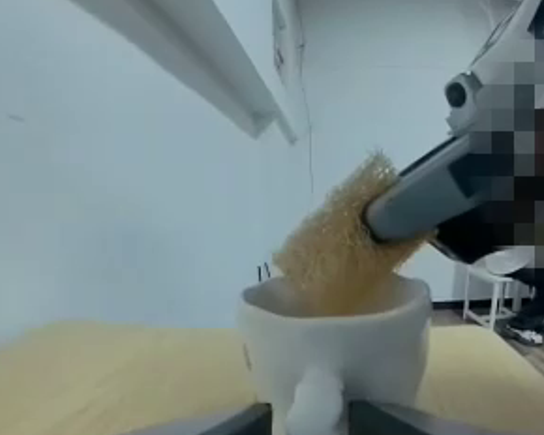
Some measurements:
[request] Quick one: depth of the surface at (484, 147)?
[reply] roughly 10.3 centimeters
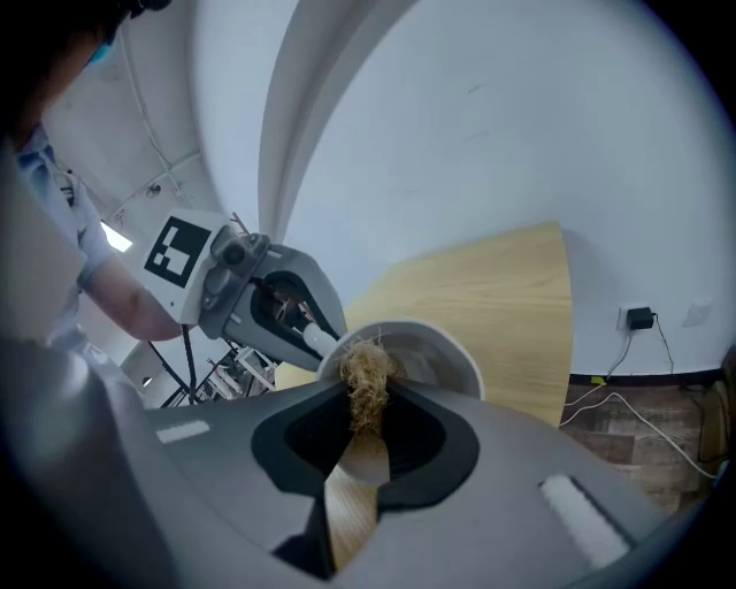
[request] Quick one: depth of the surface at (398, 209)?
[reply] roughly 54.7 centimeters
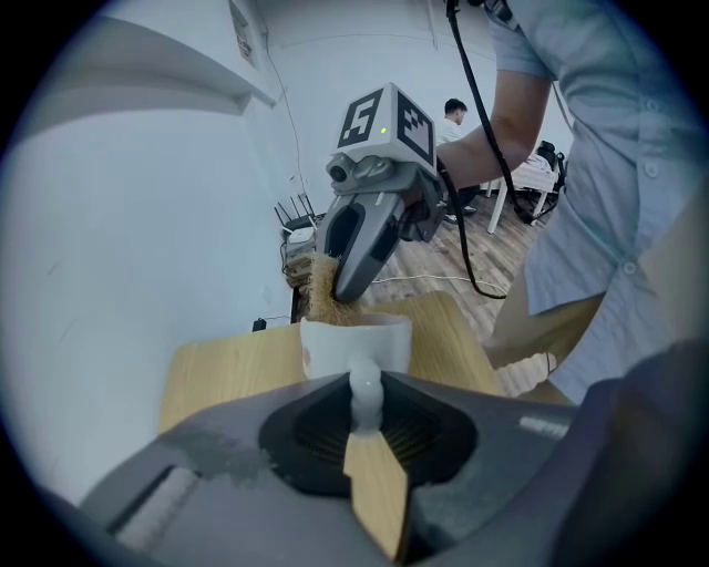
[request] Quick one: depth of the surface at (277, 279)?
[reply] roughly 103.5 centimeters
